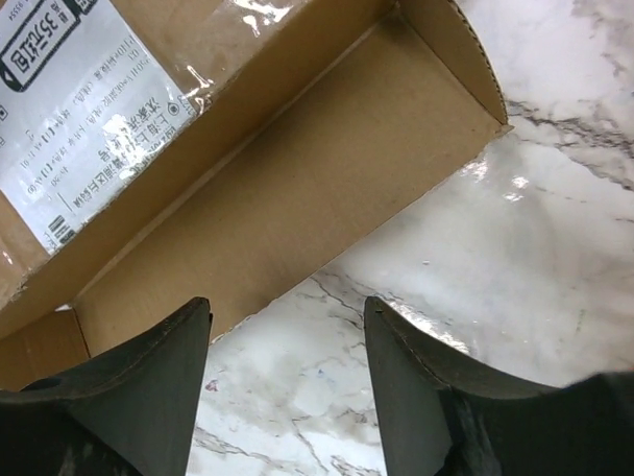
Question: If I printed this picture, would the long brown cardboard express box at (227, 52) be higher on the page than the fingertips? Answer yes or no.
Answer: yes

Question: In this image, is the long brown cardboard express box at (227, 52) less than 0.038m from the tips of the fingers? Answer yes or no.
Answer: no

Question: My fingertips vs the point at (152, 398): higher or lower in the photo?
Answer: higher

